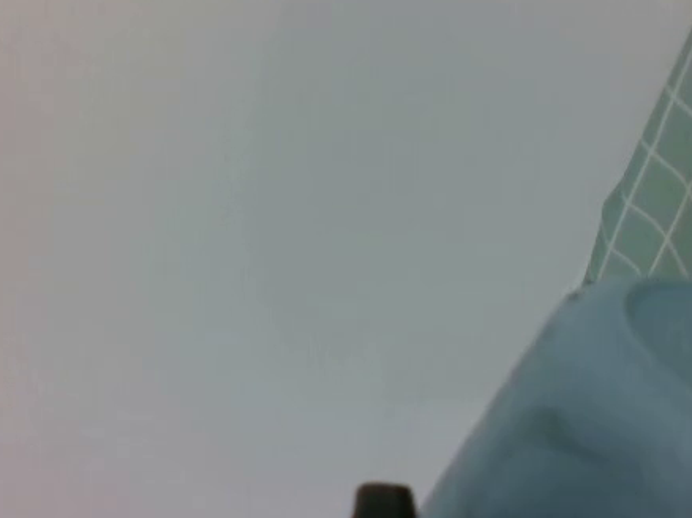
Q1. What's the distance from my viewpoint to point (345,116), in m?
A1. 0.532 metres

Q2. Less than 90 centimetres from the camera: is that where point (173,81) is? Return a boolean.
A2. true

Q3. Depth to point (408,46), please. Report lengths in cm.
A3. 51.2 centimetres

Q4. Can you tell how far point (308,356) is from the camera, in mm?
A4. 626 millimetres

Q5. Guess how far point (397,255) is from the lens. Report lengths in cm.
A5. 60.1 centimetres

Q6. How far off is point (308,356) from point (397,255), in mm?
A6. 91 millimetres

